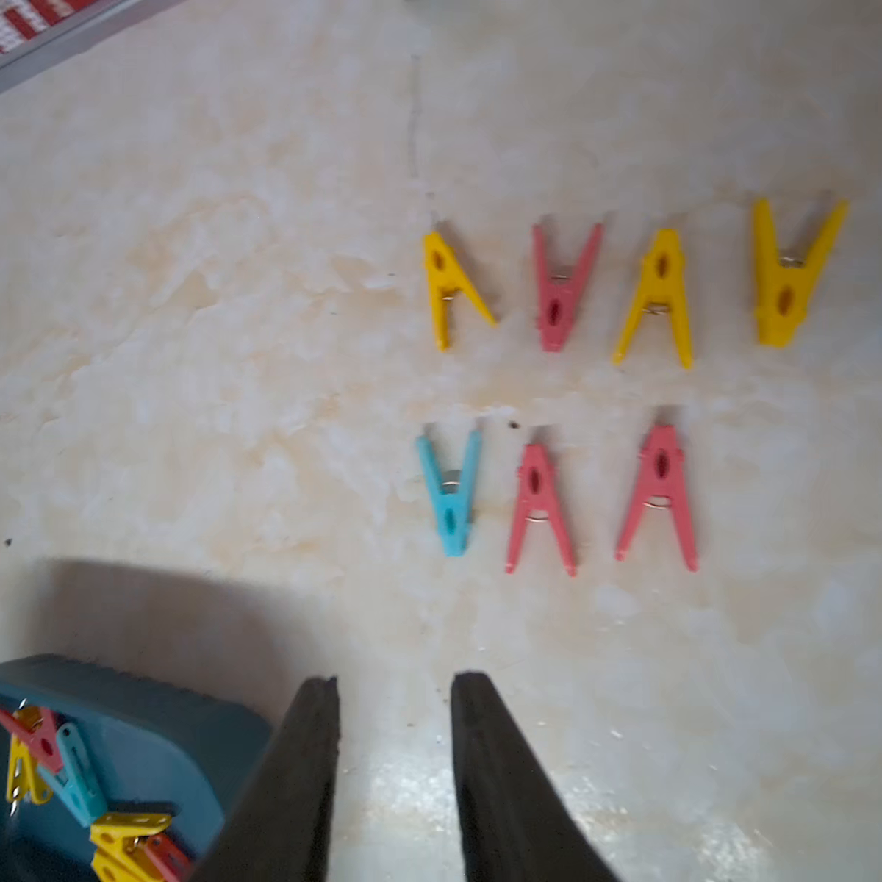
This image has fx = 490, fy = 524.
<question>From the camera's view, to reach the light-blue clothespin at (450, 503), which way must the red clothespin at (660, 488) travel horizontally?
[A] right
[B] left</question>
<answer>B</answer>
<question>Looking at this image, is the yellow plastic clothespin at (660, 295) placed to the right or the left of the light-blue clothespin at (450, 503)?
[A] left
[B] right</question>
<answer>B</answer>
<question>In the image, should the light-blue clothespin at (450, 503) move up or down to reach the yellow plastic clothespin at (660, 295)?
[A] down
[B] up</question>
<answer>B</answer>
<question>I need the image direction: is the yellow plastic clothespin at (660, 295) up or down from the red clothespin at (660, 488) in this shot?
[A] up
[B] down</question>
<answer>A</answer>
